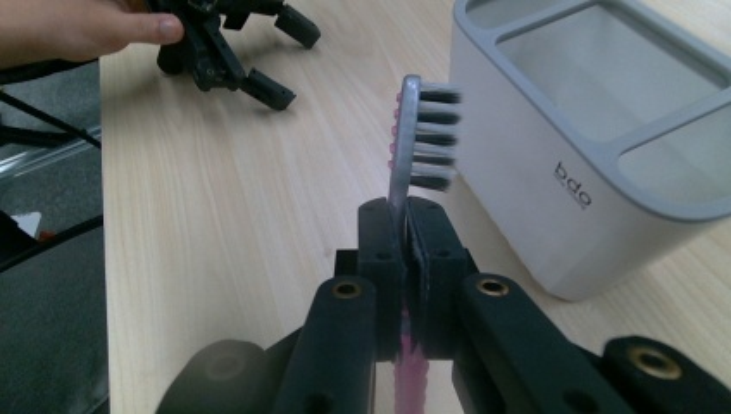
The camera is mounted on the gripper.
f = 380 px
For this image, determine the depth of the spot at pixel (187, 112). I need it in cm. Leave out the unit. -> 33.9
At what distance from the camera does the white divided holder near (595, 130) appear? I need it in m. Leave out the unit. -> 0.223
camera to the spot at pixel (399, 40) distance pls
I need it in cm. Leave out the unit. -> 35.6
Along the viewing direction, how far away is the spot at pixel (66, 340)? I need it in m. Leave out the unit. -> 0.327
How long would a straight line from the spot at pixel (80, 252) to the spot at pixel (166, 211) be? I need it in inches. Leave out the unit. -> 6.8
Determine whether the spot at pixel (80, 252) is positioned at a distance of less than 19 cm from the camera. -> no
